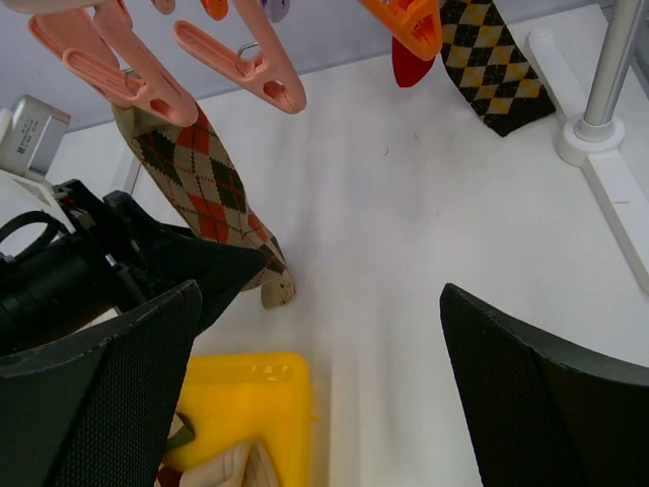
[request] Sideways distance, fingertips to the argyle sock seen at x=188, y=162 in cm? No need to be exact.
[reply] Left: 9 cm.
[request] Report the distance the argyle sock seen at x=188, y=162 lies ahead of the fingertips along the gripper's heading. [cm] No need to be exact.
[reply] 14 cm.
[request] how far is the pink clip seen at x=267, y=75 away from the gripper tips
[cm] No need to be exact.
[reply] 9 cm.
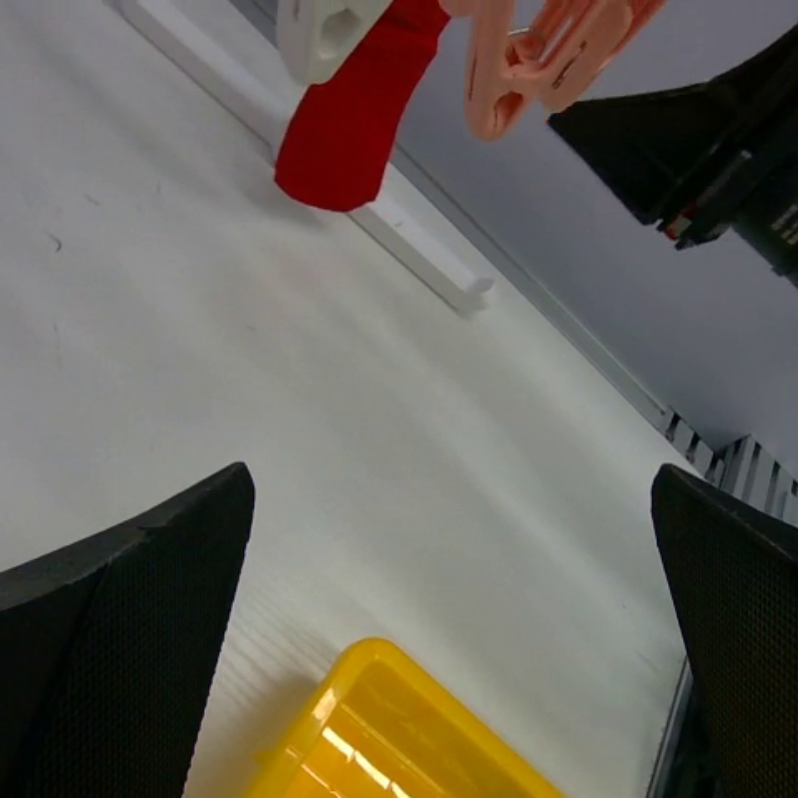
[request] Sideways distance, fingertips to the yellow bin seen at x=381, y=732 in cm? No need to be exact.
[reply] Left: 4 cm.
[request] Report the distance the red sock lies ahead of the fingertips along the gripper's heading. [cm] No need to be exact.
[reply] 33 cm.
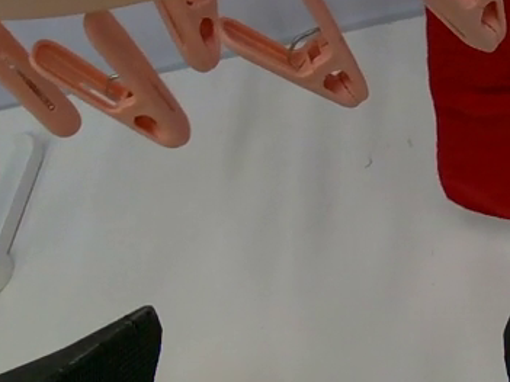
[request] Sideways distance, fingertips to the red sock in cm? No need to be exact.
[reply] Right: 10 cm.
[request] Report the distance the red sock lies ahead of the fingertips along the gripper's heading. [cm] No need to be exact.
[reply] 20 cm.
